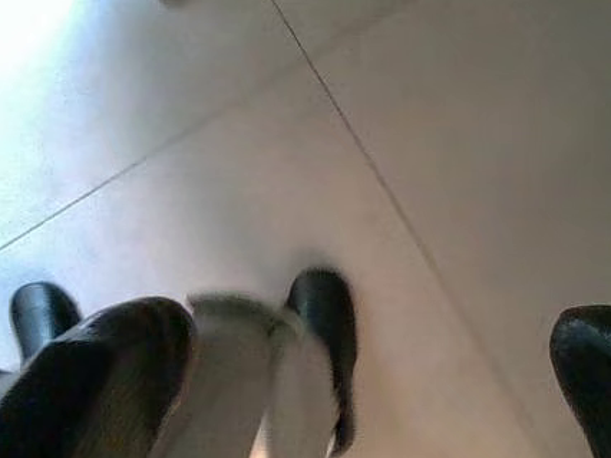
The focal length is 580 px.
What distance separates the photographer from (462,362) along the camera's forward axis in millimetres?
598

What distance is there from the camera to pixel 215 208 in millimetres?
627

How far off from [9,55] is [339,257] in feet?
1.393

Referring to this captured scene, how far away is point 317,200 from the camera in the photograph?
618 mm

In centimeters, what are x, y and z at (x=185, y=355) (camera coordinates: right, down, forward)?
(-2.2, 2.3, 10.6)

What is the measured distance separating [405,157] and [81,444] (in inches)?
22.50

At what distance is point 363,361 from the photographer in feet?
1.991

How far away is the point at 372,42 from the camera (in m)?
0.619

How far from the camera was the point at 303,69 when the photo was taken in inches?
24.58

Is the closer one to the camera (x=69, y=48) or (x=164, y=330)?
(x=164, y=330)

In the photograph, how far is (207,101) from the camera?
633 millimetres

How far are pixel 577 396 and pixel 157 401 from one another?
0.221 feet

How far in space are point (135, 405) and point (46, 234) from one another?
0.620m

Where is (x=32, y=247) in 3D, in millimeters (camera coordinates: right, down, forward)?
(-300, 21, 646)

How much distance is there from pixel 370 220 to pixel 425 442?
0.243m

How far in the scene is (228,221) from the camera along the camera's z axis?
62.5cm

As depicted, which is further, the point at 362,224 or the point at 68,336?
the point at 362,224

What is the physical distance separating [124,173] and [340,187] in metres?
0.235

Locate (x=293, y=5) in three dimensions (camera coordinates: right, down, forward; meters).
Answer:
(-0.013, -0.236, 0.628)

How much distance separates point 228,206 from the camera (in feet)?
2.053
